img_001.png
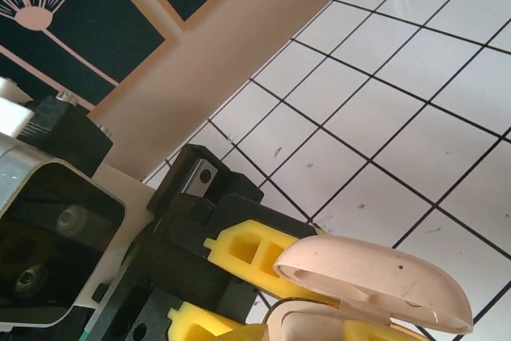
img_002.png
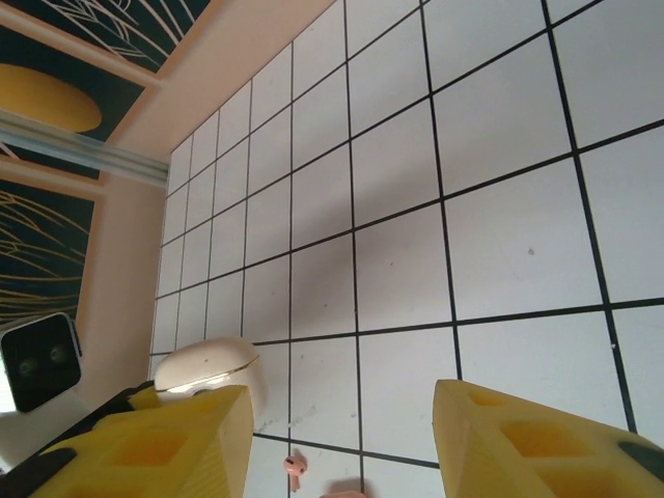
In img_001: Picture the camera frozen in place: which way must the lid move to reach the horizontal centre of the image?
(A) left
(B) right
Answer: A
